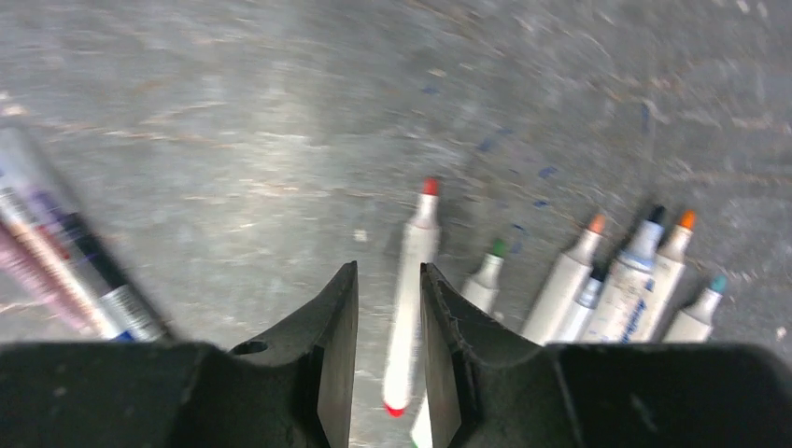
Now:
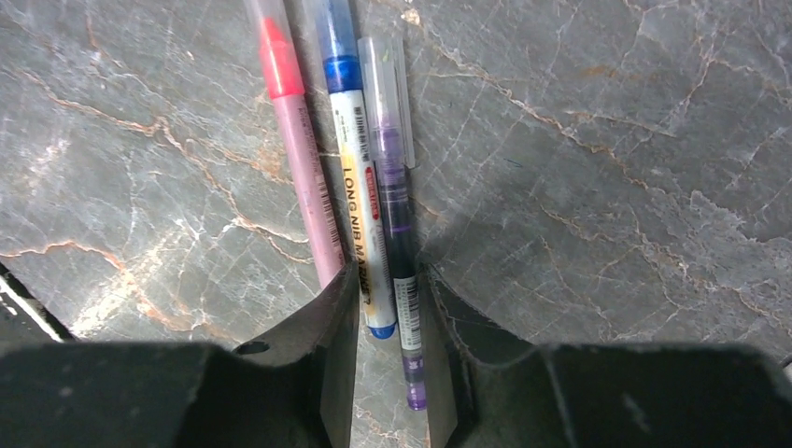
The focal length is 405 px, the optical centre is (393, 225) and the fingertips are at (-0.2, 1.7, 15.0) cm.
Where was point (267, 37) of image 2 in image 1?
out of view
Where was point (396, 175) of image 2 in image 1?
[63, 221]
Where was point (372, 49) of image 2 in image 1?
out of view
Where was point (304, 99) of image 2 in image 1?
out of view
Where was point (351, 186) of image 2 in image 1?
[29, 246]
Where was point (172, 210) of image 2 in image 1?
out of view
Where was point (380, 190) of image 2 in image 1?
[58, 238]
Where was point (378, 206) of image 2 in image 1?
[62, 250]
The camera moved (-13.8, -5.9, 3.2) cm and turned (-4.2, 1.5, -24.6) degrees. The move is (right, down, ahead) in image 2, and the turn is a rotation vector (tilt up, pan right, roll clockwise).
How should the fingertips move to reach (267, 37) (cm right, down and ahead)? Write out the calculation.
In image 1: out of view, so can't triangulate
Depth ~ 13.4 cm
Right of the camera = (x - centre x) * depth / focal length = (267 - 393) * 13.4 / 405 = -4.2 cm
Down from the camera = (y - centre y) * depth / focal length = (37 - 225) * 13.4 / 405 = -6.2 cm
Offset = (right, down, depth) - fingertips = (-4.2, -6.2, 13.4) - (-0.2, 1.7, 15.0) = (-4.0, -7.9, -1.6) cm
Is that point where the fingertips would close? no
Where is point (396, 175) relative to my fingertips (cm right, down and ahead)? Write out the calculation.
In image 1: (63, 221)
Lens distortion: small
With the camera's turn undone = (63, 221) rotated by (4.2, -1.5, 24.6) degrees = (79, 47)
Parallax in x = 79 - 396 = -317 px
Pixels from centre = 79 - 393 = -314 px
Depth = (focal length * move right - pixels from centre * move ahead) / parallax = (405 * (-13.8) - (-314) * 3.2) / (-317) = (-5589 - (-1004.8)) / (-317) = -4584.2 / (-317) = 14.5 cm
Right of the camera = (x - centre x) * depth / focal length = (396 - 393) * 14.5 / 405 = 0.1 cm
Down from the camera = (y - centre y) * depth / focal length = (175 - 225) * 14.5 / 405 = -1.8 cm
Offset = (right, down, depth) - fingertips = (0.1, -1.8, 14.5) - (-0.2, 1.7, 15.0) = (0.3, -3.5, -0.5) cm
Is that point where the fingertips would close? no
